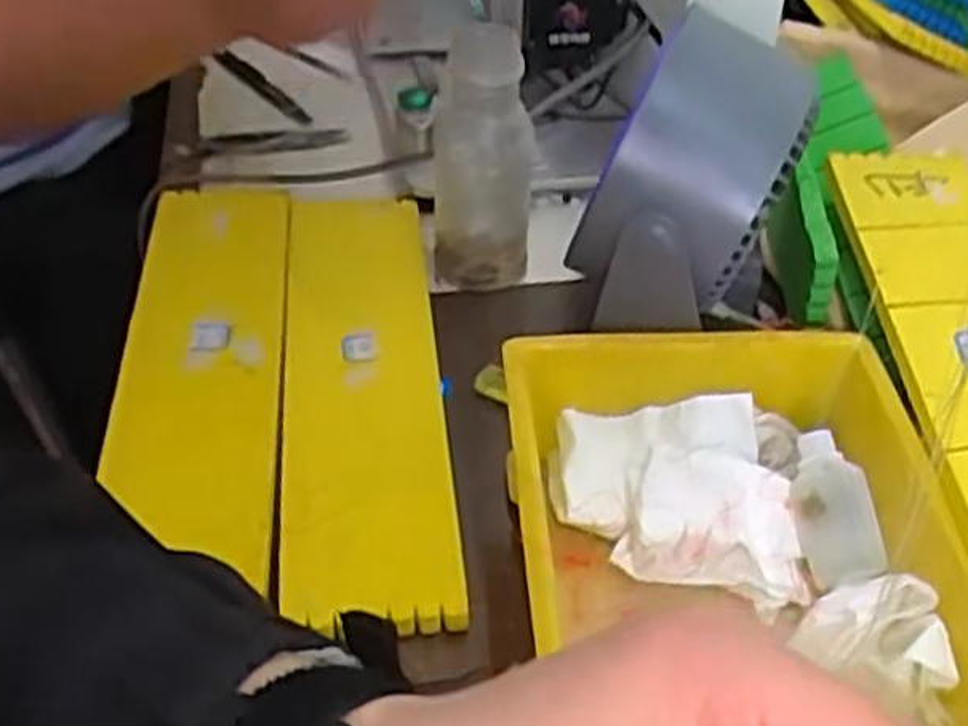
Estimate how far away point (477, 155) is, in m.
0.619
